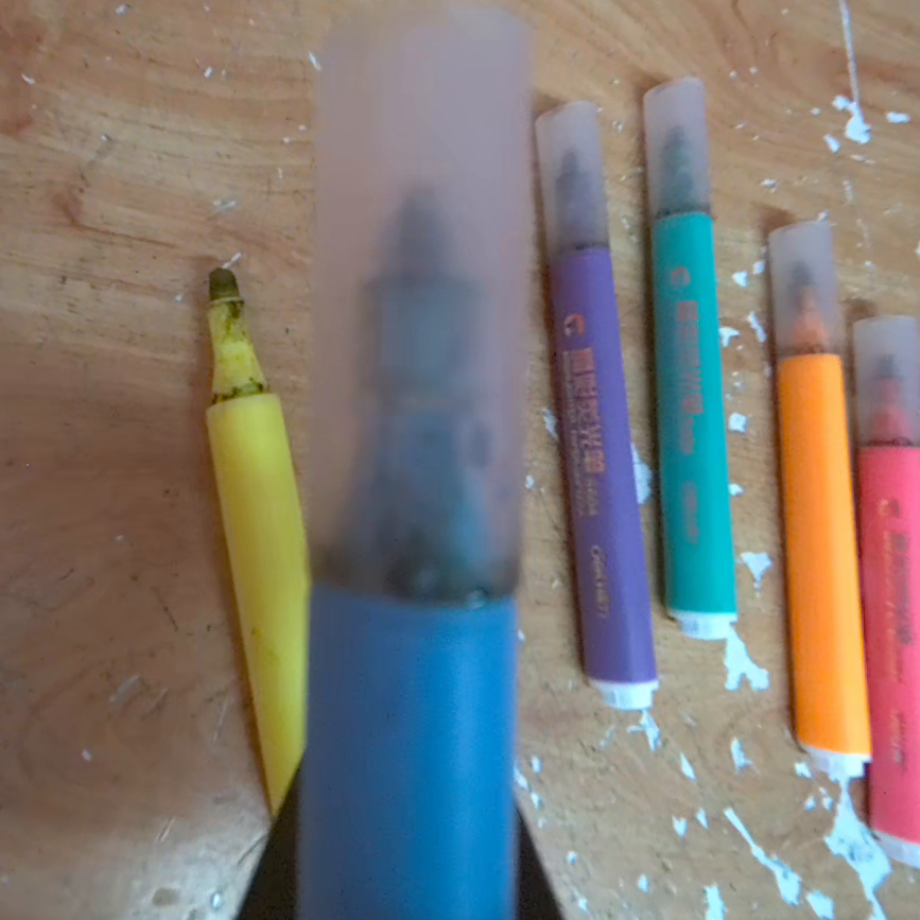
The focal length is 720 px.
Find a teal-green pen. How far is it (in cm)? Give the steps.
Position in the image: (700, 591)
Opposite edges: (676, 81), (702, 637)
Size in pixels = √((702 - 676)² + (637 - 81)²) = 557 px
Actual size ≈ 13.4 cm
Distance from the camera = focal length · actual size / size in pixels = 720 · 13.4 / 557 = 17.3 cm
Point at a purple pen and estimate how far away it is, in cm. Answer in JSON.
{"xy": [615, 613], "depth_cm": 16.2}
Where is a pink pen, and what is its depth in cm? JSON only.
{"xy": [906, 773], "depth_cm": 18.2}
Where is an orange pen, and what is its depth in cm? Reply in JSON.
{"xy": [821, 547], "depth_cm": 18.6}
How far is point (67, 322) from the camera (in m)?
0.144
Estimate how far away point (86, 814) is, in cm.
13.1
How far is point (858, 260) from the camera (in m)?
0.222
